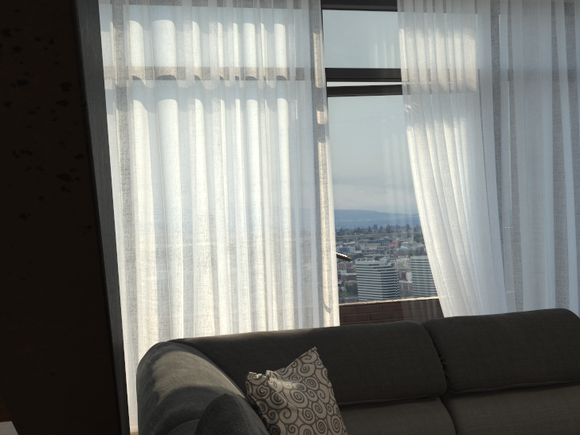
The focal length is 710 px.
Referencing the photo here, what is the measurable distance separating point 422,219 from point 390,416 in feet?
6.23

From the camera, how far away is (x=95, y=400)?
65cm

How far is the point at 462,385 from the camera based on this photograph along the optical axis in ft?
8.20

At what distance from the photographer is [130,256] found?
153 inches

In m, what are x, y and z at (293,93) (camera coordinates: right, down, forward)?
(0.02, -0.71, 4.06)

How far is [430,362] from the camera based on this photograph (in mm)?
2514

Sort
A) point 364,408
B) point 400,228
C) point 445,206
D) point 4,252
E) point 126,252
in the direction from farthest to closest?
point 400,228
point 445,206
point 126,252
point 364,408
point 4,252

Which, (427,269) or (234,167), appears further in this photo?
(427,269)

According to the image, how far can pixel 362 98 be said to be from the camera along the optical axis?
4.62m

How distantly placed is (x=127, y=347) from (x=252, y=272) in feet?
2.71

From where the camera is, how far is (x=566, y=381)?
2.60m

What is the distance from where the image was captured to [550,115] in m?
4.45

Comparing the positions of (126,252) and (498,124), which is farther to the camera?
(498,124)

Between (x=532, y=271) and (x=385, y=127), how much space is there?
1.32 metres

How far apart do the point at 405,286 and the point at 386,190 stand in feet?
2.13

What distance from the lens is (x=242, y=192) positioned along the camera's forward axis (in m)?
4.14

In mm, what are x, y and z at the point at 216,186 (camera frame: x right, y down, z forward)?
(-411, -175, 3944)

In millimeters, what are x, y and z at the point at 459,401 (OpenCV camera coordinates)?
(607, 662, 2521)

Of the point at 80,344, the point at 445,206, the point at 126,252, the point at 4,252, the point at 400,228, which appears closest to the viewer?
the point at 4,252

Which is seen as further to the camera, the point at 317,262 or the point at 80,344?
the point at 317,262

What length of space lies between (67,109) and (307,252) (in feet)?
12.4

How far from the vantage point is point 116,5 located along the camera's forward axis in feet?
12.6

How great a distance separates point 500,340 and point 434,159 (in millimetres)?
1766
